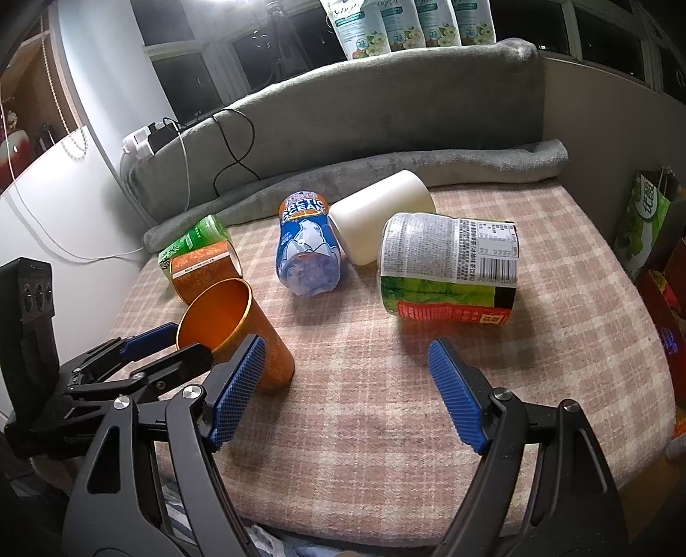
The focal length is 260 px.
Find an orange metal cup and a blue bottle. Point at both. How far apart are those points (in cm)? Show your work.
Orange metal cup: at (225, 314), depth ~ 19.9 cm
Blue bottle: at (308, 252), depth ~ 22.9 cm
Difference across the image ~ 8.4 cm
Depth difference = 22.9 - 19.9 = 3.0 cm
Straight-line distance = sqrt(difference across the image**2 + depth difference**2) = sqrt(8.4**2 + 3.0**2) = 8.9 cm
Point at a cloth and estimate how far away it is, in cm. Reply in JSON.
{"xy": [356, 453], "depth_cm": 15.1}
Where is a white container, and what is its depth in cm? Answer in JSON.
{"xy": [358, 217], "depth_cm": 23.8}
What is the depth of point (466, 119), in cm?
30.5
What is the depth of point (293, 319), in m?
0.257
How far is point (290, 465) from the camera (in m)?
0.153
